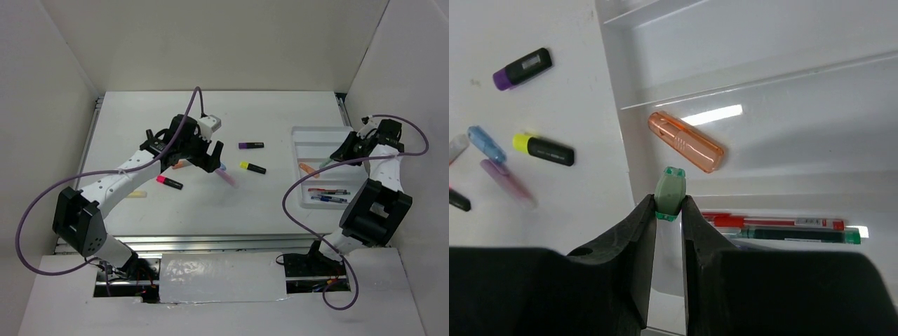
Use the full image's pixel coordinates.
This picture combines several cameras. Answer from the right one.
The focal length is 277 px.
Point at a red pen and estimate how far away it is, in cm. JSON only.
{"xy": [772, 223], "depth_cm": 25.5}
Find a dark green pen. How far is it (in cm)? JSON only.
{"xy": [799, 235], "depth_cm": 24.4}
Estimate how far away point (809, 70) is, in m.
0.21
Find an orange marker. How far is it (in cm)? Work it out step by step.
Position in the image: (685, 142)
Opposite edges: (650, 115), (721, 163)
Size in pixels = √((721 − 650)² + (163 − 115)²) = 86 px
True size ≈ 8.6 cm
Distance from the camera = focal length × true size ÷ size in pixels = 277 × 8.6 ÷ 86 = 27.7 cm
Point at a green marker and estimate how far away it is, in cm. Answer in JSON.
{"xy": [671, 188], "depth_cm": 13.9}
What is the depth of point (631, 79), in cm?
28.3
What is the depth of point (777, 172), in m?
0.24
